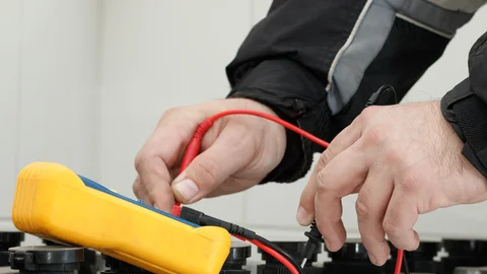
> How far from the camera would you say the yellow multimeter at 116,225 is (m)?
1.22 m
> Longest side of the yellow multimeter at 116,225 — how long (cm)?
18 cm
